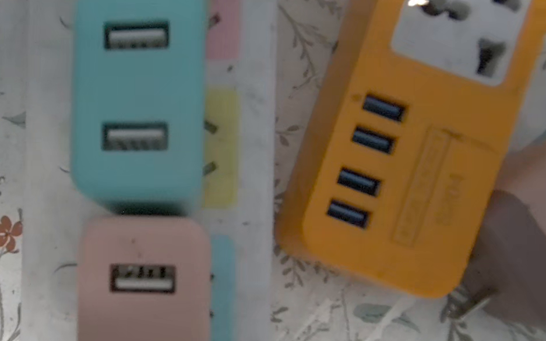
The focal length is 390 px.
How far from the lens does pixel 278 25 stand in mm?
164

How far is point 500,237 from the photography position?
5.58 inches

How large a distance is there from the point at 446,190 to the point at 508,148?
0.055 m

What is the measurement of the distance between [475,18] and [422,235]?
0.202 ft

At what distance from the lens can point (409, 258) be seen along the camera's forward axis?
0.430 ft

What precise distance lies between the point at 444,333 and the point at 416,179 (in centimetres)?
6.4

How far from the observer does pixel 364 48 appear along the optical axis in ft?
0.446

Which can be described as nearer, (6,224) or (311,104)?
(6,224)

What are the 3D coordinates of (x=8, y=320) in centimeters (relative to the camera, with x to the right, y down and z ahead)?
(-9.9, 5.2, 12.3)

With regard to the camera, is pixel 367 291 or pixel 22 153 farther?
pixel 367 291

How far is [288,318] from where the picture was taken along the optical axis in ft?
0.493

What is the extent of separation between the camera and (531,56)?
0.148 meters

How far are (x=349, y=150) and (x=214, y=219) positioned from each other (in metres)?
0.046

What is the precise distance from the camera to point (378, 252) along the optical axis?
5.08 inches

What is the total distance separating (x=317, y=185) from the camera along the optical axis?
0.127 metres

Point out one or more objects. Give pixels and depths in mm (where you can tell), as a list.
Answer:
- white power strip [46,228]
- seated pink plug [142,326]: 62 mm

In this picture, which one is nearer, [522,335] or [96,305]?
[96,305]

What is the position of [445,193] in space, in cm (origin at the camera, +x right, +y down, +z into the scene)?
(4.8, 0.8, 13.6)
